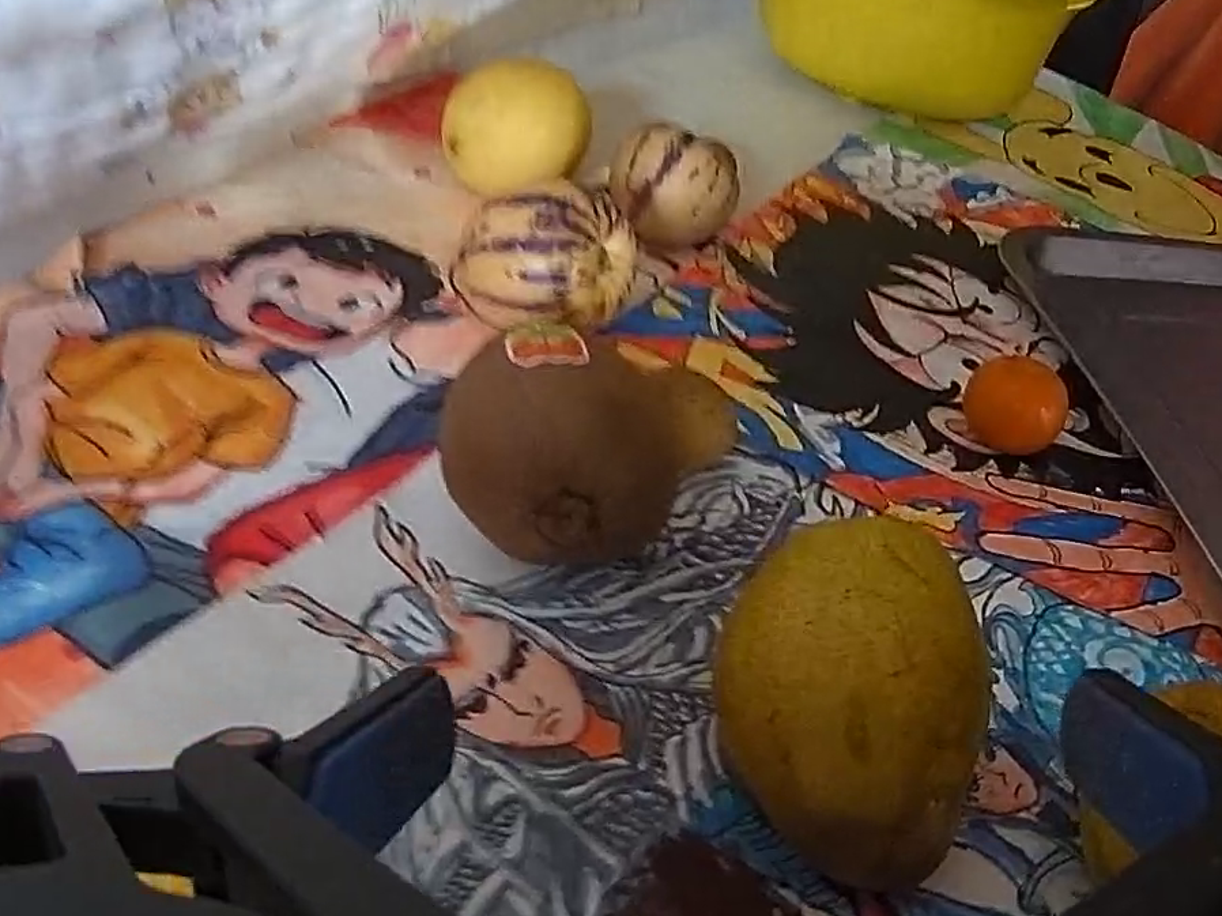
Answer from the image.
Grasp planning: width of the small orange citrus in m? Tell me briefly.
The small orange citrus is approximately 0.035 meters in width.
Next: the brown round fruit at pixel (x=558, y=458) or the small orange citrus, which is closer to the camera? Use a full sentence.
Looking at the brown round fruit at pixel (x=558, y=458) and the small orange citrus, what sits nearer the lens is the brown round fruit.
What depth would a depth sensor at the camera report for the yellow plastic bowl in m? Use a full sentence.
Measured from the camera, the yellow plastic bowl is 0.501 meters away.
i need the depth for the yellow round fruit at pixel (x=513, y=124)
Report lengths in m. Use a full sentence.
The distance from the camera to the yellow round fruit at pixel (x=513, y=124) is 0.355 meters.
